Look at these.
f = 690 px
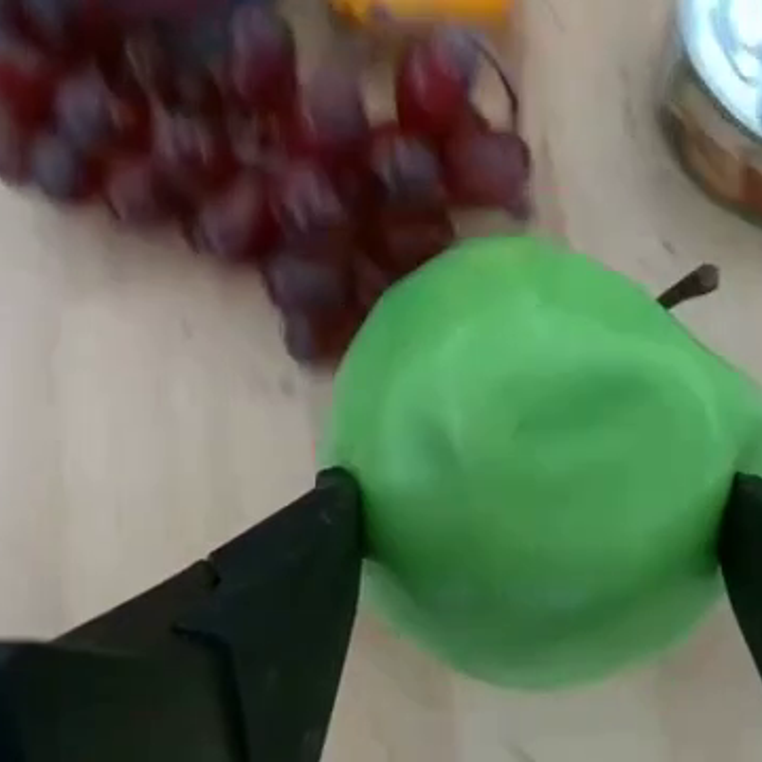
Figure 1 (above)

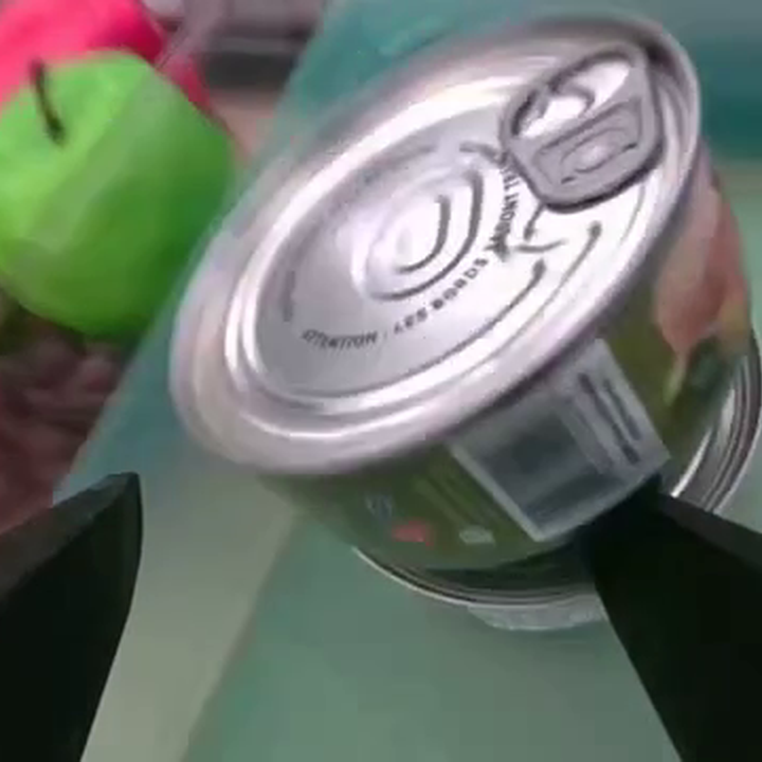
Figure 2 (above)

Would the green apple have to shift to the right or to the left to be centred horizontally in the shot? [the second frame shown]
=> Right
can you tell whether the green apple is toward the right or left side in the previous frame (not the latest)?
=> Right
